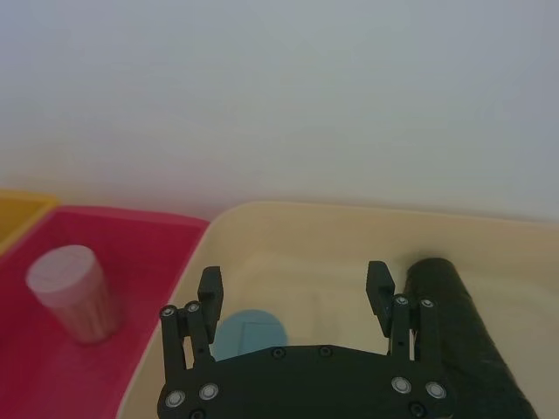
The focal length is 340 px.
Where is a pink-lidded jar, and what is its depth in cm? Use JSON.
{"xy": [65, 278], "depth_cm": 25.9}
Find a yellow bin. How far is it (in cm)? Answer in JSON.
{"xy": [22, 209], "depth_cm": 36.6}
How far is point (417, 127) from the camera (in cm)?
26.4
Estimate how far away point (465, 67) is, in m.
0.228
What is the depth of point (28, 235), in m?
0.321
